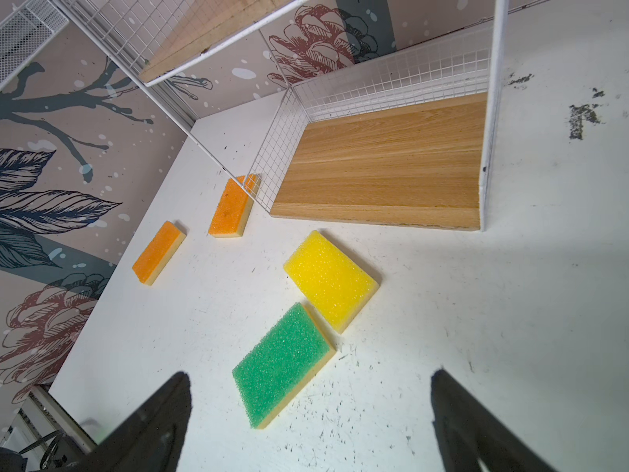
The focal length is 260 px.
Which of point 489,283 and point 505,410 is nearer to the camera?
point 505,410

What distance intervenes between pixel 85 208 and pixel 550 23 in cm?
93.6

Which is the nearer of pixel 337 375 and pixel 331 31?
pixel 337 375

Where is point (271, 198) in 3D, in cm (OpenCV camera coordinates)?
(-7.7, -6.3, 47.0)

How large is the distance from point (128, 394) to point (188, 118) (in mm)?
721

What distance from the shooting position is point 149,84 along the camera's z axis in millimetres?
265

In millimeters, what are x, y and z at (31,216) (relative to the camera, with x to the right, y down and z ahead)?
(-602, -38, 553)

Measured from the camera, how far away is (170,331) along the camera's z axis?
0.441 m

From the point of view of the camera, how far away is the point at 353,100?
47.0 centimetres

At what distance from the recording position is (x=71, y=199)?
1.996ft

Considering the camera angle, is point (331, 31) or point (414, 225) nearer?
point (414, 225)

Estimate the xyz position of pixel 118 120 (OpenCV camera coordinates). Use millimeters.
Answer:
(-515, -284, 682)

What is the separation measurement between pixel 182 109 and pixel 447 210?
2.736ft

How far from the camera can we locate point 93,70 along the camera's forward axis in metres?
0.634

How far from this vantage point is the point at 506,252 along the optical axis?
26.4cm

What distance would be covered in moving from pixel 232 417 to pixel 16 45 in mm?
739

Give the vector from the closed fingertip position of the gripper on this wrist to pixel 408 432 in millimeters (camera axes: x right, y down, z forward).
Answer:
(86, 114, 144)

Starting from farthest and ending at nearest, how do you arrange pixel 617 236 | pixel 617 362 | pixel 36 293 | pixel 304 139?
pixel 36 293, pixel 304 139, pixel 617 236, pixel 617 362

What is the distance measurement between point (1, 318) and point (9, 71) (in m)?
0.446

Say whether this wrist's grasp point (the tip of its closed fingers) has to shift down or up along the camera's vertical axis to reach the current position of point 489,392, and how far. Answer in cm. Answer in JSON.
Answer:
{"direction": "down", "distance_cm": 7.4}

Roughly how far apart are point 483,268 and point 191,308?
0.420 meters

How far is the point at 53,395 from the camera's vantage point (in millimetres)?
517

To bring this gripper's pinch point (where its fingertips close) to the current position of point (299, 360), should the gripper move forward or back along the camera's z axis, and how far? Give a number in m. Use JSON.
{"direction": "forward", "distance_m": 0.197}

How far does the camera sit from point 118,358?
47.2 cm

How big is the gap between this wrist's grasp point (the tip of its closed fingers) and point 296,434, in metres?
0.236

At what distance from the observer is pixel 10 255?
530mm

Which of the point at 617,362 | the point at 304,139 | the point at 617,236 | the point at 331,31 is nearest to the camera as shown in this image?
the point at 617,362
